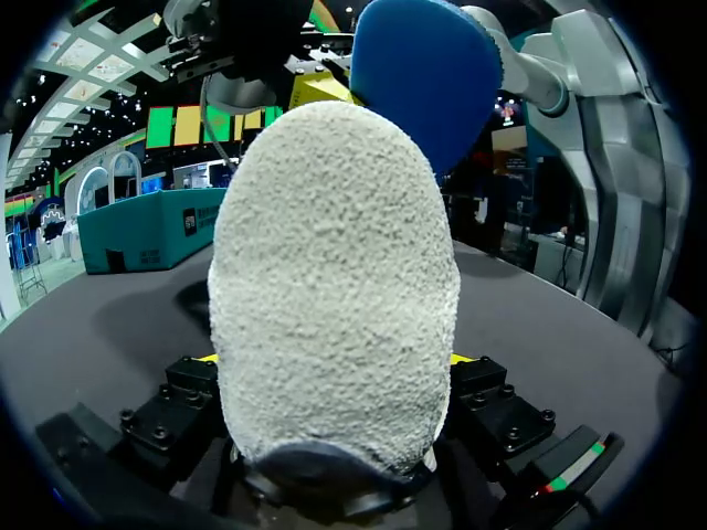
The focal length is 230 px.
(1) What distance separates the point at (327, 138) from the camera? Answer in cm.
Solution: The camera is 5.0 centimeters from the point at (327, 138).
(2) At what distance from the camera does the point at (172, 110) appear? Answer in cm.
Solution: The point at (172, 110) sits about 330.7 centimeters away.
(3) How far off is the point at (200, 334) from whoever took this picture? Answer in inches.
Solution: Looks like 6.9 inches.
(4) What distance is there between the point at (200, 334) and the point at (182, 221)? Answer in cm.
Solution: About 31.5 centimeters apart.
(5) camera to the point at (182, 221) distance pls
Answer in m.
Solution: About 0.378 meters from the camera.
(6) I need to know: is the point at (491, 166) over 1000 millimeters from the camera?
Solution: Yes
